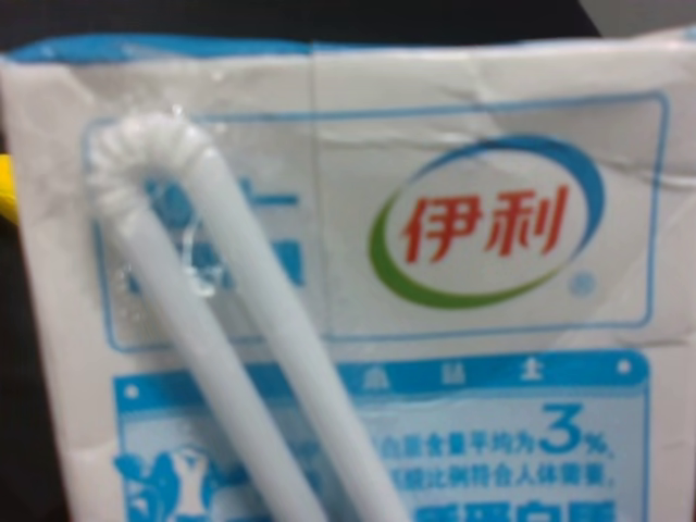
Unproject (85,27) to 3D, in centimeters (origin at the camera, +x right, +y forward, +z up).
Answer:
(-15.6, 39.7, 14.2)

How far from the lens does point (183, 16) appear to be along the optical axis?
413 millimetres

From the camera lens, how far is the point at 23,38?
1.238ft

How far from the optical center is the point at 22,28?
37.9 cm

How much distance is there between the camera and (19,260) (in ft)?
1.06

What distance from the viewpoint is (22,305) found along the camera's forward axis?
1.042ft

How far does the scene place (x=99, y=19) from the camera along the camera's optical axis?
402 millimetres

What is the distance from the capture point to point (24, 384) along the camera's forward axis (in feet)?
1.00

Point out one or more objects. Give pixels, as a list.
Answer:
- clear wrapper [220,323]

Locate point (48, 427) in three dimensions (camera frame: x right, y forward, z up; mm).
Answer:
(-135, 302, -74)

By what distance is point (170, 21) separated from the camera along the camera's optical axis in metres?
0.41
